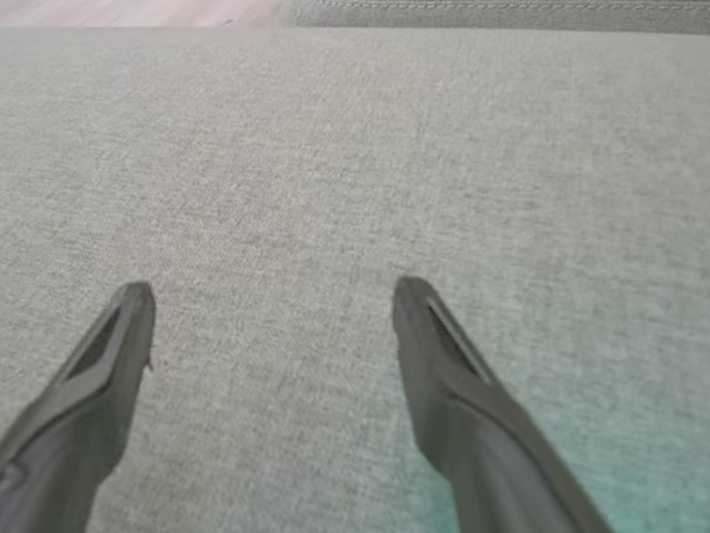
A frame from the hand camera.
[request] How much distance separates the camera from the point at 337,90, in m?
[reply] The depth is 0.209m.
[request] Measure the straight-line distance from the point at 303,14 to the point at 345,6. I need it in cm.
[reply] Straight line: 3.7cm.
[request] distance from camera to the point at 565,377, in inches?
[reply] Estimated at 4.5in.
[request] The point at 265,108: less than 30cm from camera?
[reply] yes
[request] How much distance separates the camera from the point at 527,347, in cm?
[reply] 12.0cm, roughly.
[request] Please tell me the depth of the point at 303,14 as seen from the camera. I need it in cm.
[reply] 44.3cm or so.
